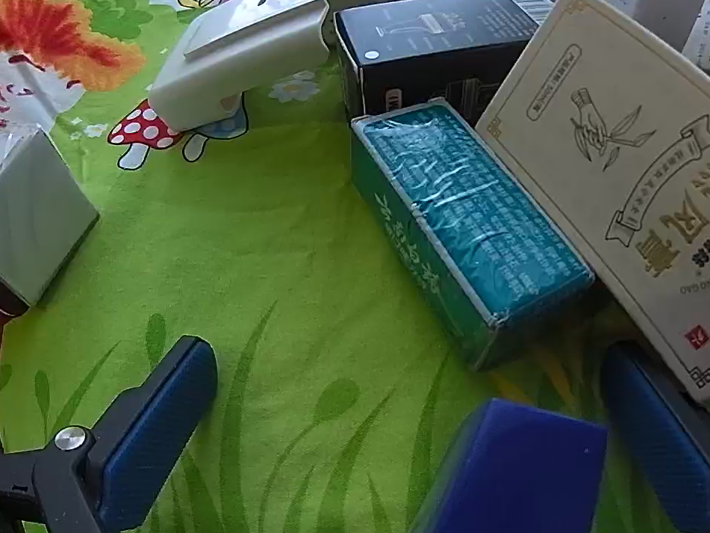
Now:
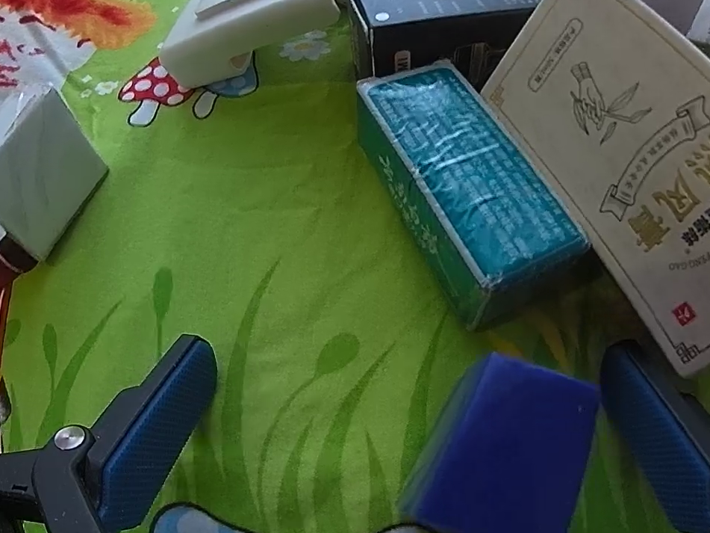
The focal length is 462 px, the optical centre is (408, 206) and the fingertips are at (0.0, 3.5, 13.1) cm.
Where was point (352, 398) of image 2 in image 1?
[353, 445]
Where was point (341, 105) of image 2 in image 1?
[332, 146]
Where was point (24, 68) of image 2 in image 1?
[13, 109]
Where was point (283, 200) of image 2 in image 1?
[276, 243]
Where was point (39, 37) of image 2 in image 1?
[29, 77]
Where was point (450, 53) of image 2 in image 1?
[442, 90]
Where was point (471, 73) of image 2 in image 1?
[464, 110]
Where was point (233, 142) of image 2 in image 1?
[224, 185]
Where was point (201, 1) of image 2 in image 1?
[189, 41]
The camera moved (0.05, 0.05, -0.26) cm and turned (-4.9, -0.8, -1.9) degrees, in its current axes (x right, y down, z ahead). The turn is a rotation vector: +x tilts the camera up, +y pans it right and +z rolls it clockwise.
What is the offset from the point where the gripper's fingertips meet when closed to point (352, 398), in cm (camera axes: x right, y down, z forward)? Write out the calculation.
Same point in image 1: (353, 445)
Lens distortion: too large to triangulate
Depth ≈ 10.6 cm
Right of the camera ≈ -1.4 cm
Down from the camera ≈ 4.7 cm
Offset = (right, down, depth) − fingertips = (-1.4, 4.7, 10.6) − (0.0, 3.5, 13.1) = (-1.4, 1.2, -2.5) cm
Would closing now pinch that exact spot? maybe
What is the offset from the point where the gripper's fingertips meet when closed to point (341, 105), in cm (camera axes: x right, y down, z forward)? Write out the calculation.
Same point in image 1: (332, 146)
Lens distortion: small
With the camera's turn undone = (332, 146) rotated by (4.9, 0.8, 1.9) degrees = (340, 103)
Shift in y = 103 − 105 = -2 px, too small to triangulate
Depth ≈ 16.0 cm
Right of the camera = (x − centre x) × depth / focal length = (341 − 408) × 16.0 / 462 = -2.3 cm
Down from the camera = (y − centre y) × depth / focal length = (105 − 206) × 16.0 / 462 = -3.5 cm
Offset = (right, down, depth) − fingertips = (-2.3, -3.5, 16.0) − (0.0, 3.5, 13.1) = (-2.3, -7.0, 2.9) cm
Would closing now pinch that exact spot? no
